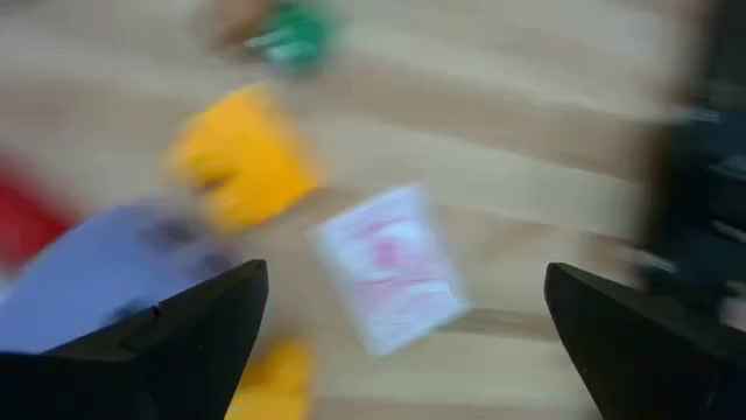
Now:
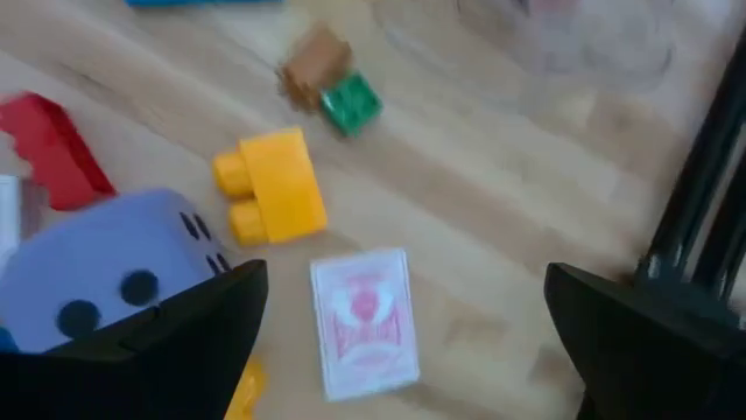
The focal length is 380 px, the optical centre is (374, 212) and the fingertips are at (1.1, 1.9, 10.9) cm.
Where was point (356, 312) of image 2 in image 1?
[378, 261]
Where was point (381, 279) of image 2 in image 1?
[395, 221]
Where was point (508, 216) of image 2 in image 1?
[514, 107]
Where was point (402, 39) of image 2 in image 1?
out of view
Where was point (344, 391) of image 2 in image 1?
[392, 342]
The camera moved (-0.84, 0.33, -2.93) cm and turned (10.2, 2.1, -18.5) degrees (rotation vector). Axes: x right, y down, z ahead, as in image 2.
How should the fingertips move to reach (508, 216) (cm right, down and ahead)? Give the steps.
Same point in image 1: (514, 107)
Lens distortion: small
Without the rotation = (514, 107) rotated by (-10.2, -2.1, 18.5) degrees = (510, 222)
Parallax in y = 222 - 216 = 6 px, too small to triangulate
Depth: about 29.7 cm
Right of the camera = (x - centre x) * depth / focal length = (508 - 374) * 29.7 / 380 = 10.5 cm
Down from the camera = (y - centre y) * depth / focal length = (216 - 212) * 29.7 / 380 = 0.3 cm
From the fingertips = (right, down, depth) - fingertips = (10.5, 0.3, 29.7) - (1.1, 1.9, 10.9) = (9.4, -1.6, 18.8) cm
Between the fingers? no
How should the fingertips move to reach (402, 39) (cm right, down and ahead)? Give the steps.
Same point in image 1: out of view, so can't triangulate
Depth: about 27.7 cm
Right of the camera = (x - centre x) * depth / focal length = (402 - 374) * 27.7 / 380 = 2.0 cm
Down from the camera = (y - centre y) * depth / focal length = (39 - 212) * 27.7 / 380 = -12.6 cm
From the fingertips = (right, down, depth) - fingertips = (2.0, -12.6, 27.7) - (1.1, 1.9, 10.9) = (0.9, -14.5, 16.8) cm
Between the fingers? no
